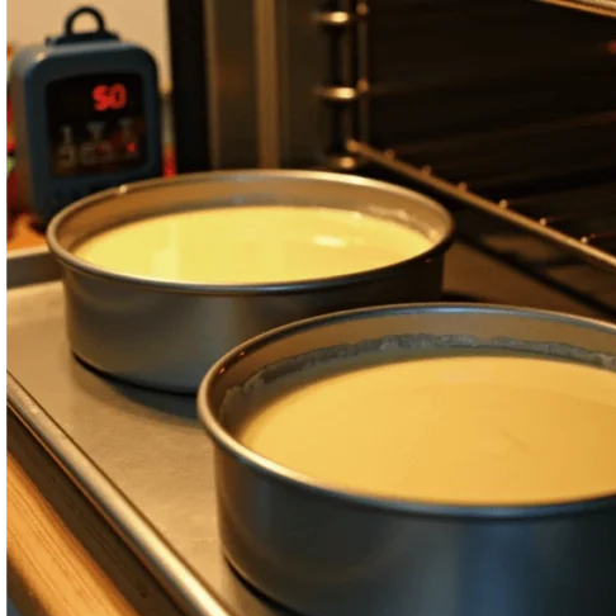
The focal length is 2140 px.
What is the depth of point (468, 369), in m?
1.08
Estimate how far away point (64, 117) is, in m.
1.36
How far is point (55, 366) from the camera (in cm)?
119.2
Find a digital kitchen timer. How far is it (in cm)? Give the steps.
Pixel: (84, 115)
Edges: (53, 214), (102, 17)
Size in pixels = sqrt((102 - 53)^2 + (214 - 17)^2) = 203 px
Real size: about 13.0 cm
Depth = focal length * real size / size in pixels = 2140 * 13.0 / 203 = 137.0 cm
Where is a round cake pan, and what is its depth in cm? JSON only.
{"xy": [448, 541], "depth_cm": 87.2}
